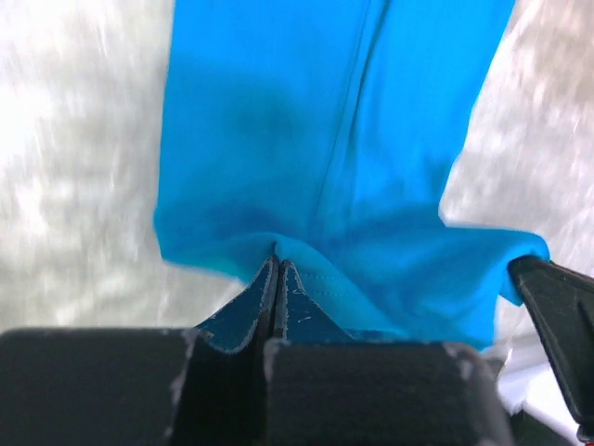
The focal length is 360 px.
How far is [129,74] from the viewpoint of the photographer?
0.166 metres

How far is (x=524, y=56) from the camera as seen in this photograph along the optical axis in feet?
0.920

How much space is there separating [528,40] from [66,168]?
32.6 cm

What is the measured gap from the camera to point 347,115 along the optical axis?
0.733 ft

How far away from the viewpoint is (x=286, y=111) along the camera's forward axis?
0.208m

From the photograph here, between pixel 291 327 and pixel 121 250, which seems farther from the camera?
pixel 121 250

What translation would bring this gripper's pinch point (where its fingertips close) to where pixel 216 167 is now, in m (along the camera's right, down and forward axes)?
(-0.038, -0.050, 0.052)

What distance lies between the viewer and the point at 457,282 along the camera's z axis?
8.73 inches

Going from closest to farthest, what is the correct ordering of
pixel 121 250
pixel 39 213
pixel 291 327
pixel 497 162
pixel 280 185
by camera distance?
pixel 291 327
pixel 39 213
pixel 121 250
pixel 280 185
pixel 497 162

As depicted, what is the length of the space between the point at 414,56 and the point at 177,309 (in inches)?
8.73

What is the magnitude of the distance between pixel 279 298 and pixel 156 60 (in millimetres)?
133

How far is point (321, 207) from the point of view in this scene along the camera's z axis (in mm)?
240

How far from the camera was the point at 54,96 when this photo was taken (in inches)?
6.17

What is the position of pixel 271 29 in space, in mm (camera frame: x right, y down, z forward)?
(-12, -101, 185)

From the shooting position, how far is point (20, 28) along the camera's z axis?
0.143 metres

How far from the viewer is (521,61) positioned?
0.281 metres

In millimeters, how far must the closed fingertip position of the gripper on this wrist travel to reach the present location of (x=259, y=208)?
79

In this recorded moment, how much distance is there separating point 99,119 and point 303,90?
0.106 m

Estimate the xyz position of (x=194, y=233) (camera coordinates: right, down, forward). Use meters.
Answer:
(-0.058, 0.005, 0.208)

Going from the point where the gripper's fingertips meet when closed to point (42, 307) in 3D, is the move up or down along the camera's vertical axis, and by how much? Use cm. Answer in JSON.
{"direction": "down", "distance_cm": 2.6}

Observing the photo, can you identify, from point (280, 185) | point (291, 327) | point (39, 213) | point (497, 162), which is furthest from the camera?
point (497, 162)

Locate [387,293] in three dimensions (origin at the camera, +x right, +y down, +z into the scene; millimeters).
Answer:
(60, 44, 236)

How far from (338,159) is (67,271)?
0.168 metres

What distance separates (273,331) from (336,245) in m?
0.175

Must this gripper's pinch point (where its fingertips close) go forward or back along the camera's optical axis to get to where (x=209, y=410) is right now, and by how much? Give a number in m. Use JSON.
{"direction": "back", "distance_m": 0.104}

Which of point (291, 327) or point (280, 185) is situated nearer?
point (291, 327)
